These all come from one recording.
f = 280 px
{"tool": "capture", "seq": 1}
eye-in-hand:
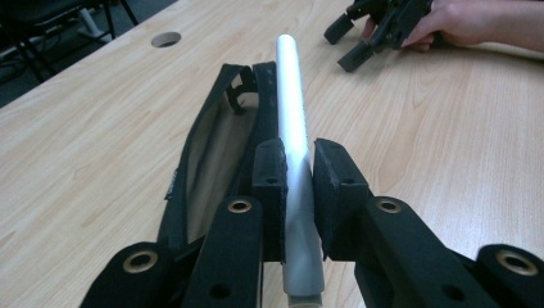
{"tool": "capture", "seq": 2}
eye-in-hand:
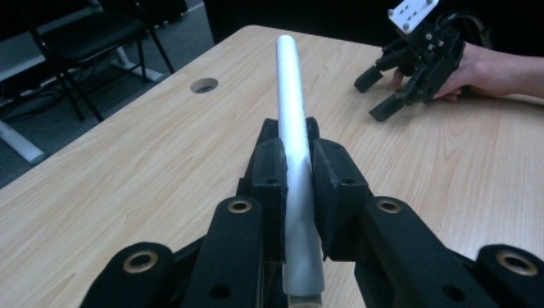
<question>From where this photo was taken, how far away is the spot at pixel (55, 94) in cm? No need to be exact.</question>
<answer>That's 166 cm.</answer>
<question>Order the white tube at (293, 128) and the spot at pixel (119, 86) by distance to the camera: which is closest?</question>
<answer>The white tube at (293, 128) is closer to the camera.</answer>
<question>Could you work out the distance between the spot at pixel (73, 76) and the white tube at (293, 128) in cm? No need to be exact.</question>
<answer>Just about 215 cm.</answer>
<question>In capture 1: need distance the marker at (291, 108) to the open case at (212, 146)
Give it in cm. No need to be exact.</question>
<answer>roughly 18 cm</answer>
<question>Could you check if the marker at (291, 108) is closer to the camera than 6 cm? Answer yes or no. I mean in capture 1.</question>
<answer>no</answer>
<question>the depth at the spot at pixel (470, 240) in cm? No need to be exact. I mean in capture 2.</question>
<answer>Looks like 26 cm.</answer>
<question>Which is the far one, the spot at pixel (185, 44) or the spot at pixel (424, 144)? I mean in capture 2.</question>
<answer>The spot at pixel (185, 44), it's more distant.</answer>
